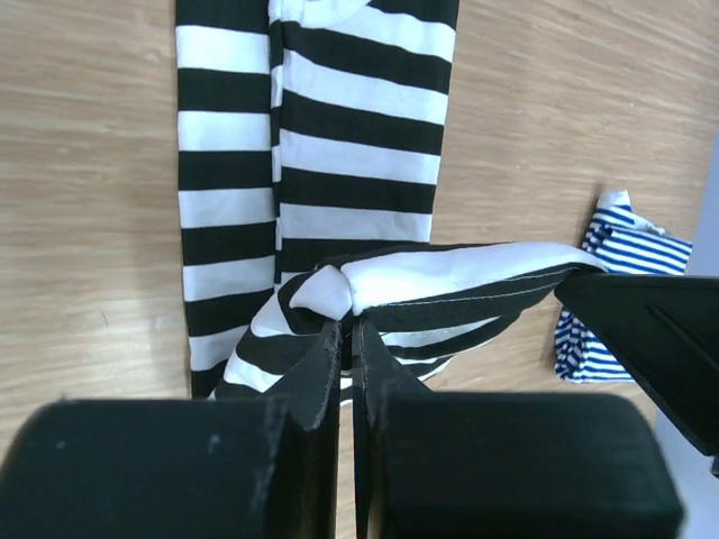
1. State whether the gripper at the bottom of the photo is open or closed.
Closed, or nearly so
2. what is distance of the cloth at [338, 146] to the camera
I'd estimate 10.1 inches.
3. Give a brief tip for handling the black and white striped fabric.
Pinch an edge and fold it smoothly
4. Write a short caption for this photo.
Robot gripper folding striped clothing
5. Pixel [288, 106] is how far from pixel [633, 72]?
Straight line: 13.5 inches.
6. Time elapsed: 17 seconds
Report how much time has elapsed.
17 seconds have elapsed.
